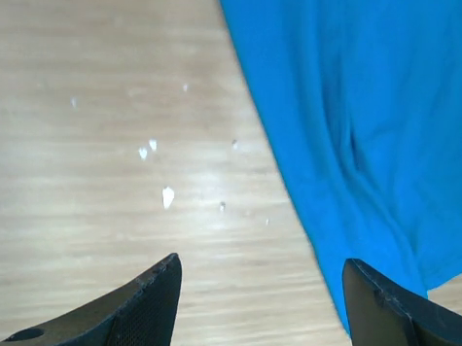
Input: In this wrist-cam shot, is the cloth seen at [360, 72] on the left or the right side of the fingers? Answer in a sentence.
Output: To reach the cloth seen at [360, 72], the hand has to go right.
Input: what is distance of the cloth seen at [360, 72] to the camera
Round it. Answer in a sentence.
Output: The camera's distance to the cloth seen at [360, 72] comes out to 31 cm.
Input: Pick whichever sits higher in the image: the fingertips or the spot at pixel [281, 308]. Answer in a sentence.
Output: The fingertips are higher in the image.
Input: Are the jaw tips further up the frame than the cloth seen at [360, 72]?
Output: No.
